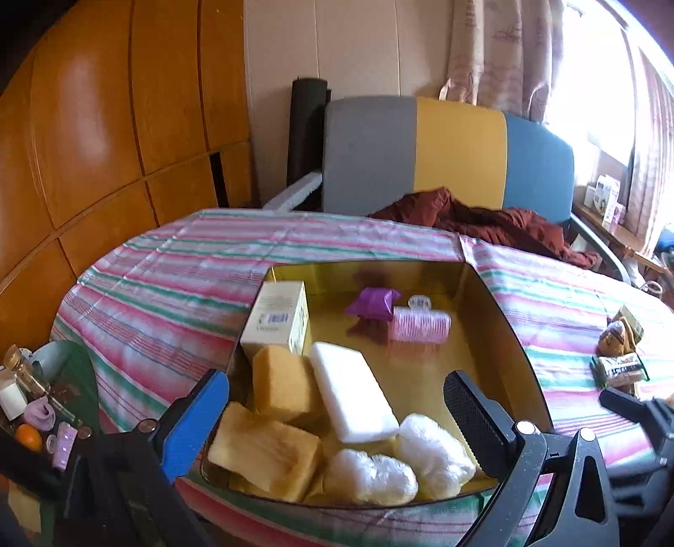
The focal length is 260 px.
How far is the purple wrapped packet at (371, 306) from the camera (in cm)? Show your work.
Real size ≈ 4.2 cm
Opposite edges: (369, 320), (376, 287)
Size in pixels = √((376 − 369)² + (320 − 287)²) = 34 px
Depth = focal length × real size / size in pixels = 260 × 4.2 / 34 = 32.1 cm
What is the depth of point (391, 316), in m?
0.290
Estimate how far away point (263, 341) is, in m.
0.231
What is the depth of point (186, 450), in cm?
6.6
